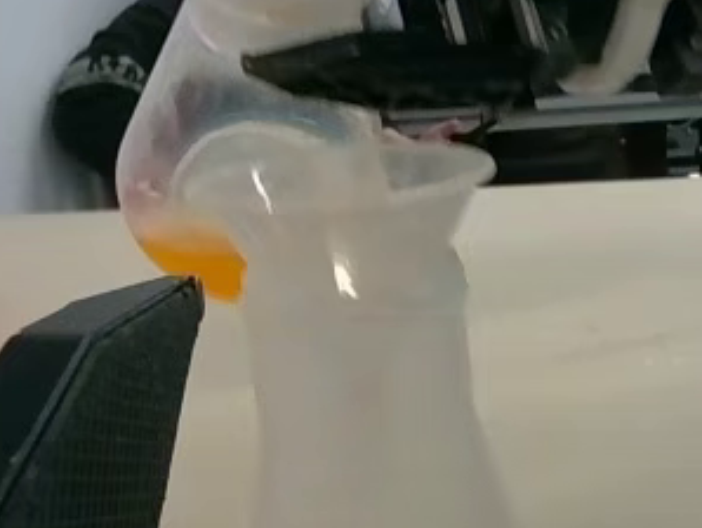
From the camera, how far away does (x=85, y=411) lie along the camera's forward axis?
0.07 m

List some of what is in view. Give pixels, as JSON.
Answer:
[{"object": "orange liquid", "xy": [201, 255]}]

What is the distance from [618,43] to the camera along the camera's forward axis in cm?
25.8

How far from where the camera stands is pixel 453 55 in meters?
0.24

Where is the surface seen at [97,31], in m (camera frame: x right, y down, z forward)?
(-0.303, -0.282, 1.154)

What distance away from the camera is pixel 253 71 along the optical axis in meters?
0.24

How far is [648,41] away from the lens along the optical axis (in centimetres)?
26.0

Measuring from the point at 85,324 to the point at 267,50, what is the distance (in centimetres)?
16.5

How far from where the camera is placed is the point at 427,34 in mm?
241

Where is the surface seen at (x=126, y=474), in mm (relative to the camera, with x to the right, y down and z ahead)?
(-19, 18, 80)

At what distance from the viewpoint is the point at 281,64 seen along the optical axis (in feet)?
0.77

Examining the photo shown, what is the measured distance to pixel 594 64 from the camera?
263 millimetres
